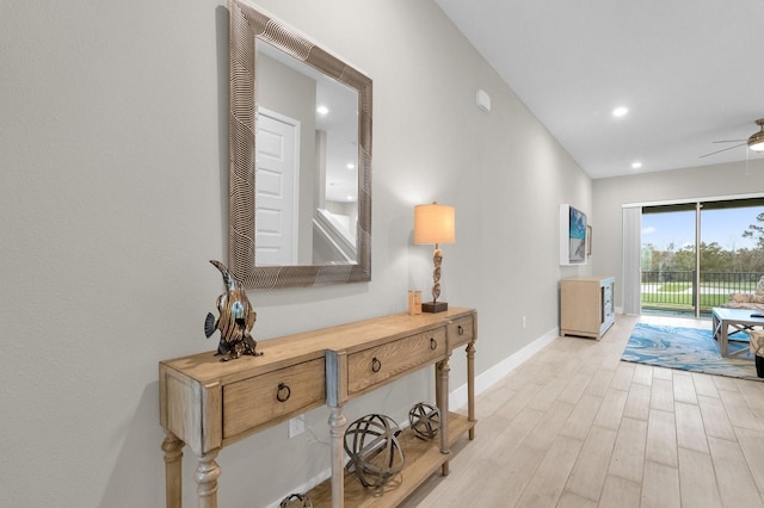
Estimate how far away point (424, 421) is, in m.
2.047
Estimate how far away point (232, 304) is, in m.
1.132
